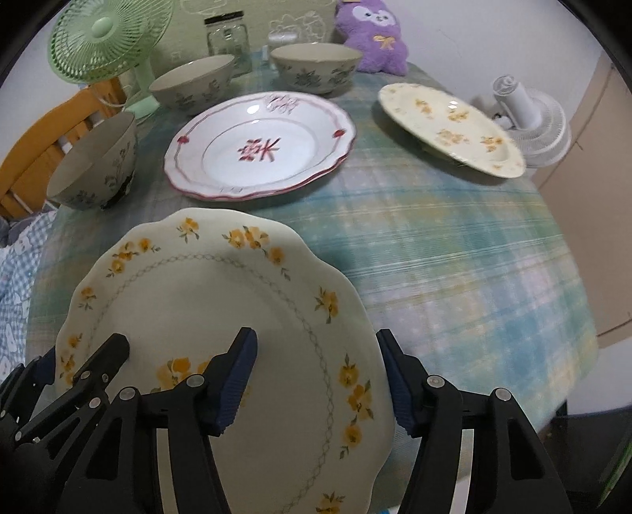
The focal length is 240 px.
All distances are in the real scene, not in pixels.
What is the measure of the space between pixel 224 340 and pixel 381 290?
0.10 meters

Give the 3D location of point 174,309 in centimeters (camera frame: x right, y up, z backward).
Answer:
(-8.5, -2.4, -13.0)

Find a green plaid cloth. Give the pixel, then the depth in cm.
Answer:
(454, 253), 17.4 cm

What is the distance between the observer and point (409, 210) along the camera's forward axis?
0.19 metres

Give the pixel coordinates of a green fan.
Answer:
(106, 40)

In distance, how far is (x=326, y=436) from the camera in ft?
0.31

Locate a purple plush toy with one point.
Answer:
(375, 35)

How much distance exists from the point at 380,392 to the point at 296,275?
68 mm

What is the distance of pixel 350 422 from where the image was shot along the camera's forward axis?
8.9 centimetres

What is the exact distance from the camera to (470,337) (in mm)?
145

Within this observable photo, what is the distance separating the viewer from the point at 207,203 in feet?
0.62

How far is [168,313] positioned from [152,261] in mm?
36

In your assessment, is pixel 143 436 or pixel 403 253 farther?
pixel 403 253

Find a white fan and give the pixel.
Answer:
(529,122)

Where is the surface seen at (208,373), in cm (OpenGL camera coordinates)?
(-3.9, -3.7, -7.7)

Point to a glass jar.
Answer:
(229, 35)

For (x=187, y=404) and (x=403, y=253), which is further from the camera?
(x=403, y=253)

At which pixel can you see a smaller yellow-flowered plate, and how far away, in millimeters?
(450, 126), 254 millimeters

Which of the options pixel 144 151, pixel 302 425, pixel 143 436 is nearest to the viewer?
pixel 143 436

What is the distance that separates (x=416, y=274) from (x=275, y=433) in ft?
0.45

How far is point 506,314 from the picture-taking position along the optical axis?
15.2cm

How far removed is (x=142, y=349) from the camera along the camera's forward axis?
4.73 inches

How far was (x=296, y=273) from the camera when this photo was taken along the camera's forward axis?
12.1cm
